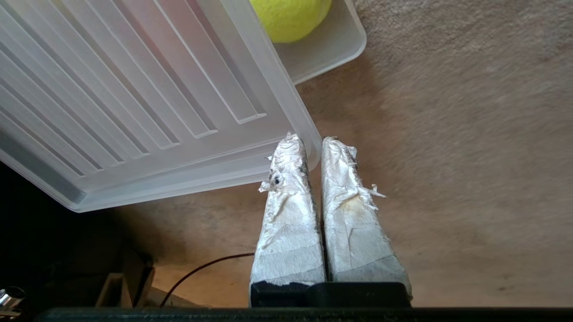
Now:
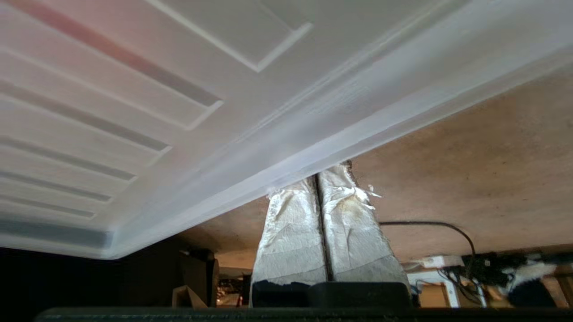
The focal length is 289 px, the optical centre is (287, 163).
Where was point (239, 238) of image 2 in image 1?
[184, 245]
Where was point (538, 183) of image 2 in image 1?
[425, 236]
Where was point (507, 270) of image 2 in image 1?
out of view
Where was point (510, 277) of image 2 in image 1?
out of view
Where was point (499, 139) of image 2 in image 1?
[389, 182]
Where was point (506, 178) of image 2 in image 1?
[402, 225]
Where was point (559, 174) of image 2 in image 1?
[436, 229]
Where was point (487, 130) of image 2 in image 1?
[380, 173]
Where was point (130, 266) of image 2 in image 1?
[85, 231]
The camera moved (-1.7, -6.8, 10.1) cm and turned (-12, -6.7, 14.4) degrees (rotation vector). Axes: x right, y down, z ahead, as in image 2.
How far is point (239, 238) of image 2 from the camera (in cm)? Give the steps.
In image 1: (184, 245)
Lens distortion: small
With the camera's turn undone = (184, 245) rotated by (12, 6.7, -14.4) degrees = (238, 199)
Disparity in y = 199 − 238 = -39 px
Pixels from centre = 199 − 163 = 36 px
Depth = (focal length × move down − pixels from centre × move ahead) / disparity = (289 × (-6.8) − 36 × 10.1) / (-39) = (-1965.2 − 363.6) / (-39) = -2328.8 / (-39) = 59.7 cm
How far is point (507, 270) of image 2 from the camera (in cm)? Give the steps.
In image 1: out of view, so can't triangulate
Estimated depth ≈ 102.0 cm
